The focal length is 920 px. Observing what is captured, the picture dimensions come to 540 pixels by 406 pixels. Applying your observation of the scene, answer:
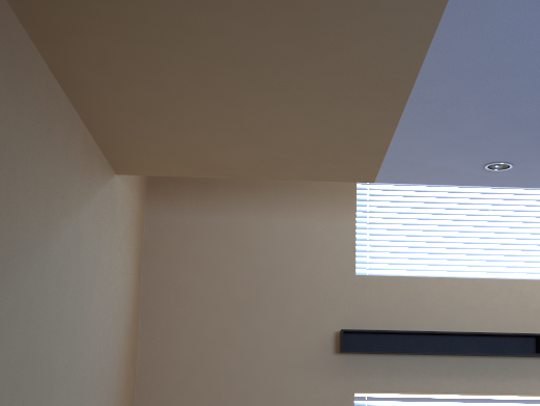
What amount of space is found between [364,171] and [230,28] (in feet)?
8.92

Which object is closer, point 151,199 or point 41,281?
point 41,281

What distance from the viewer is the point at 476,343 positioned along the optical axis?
882 centimetres

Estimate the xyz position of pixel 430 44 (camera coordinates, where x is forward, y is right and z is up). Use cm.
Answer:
(480, 84, 83)

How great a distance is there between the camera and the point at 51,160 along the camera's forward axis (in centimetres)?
545

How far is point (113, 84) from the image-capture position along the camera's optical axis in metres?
5.57

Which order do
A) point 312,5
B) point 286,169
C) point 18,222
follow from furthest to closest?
point 286,169 > point 18,222 > point 312,5

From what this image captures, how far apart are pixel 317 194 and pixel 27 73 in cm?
465

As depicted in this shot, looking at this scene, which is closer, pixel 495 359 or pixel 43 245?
pixel 43 245

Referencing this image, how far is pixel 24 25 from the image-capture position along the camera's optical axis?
480cm

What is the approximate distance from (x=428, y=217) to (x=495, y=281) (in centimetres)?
101

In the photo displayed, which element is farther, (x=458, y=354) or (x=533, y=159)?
(x=458, y=354)

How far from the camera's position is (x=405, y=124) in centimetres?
605

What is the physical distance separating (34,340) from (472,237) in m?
5.50

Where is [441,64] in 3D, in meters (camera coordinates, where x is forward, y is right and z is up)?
(5.06, 0.94, 0.76)

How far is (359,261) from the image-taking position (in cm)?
941

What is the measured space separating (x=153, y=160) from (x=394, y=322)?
124 inches

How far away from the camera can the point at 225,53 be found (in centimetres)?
504

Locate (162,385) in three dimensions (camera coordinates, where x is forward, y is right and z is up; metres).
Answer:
(8.77, -1.02, -1.74)

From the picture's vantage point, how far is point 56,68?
535 centimetres

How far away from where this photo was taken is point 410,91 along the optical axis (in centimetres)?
548

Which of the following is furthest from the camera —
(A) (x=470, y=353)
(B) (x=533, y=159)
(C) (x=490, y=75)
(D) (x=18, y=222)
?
(A) (x=470, y=353)

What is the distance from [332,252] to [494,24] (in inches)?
187
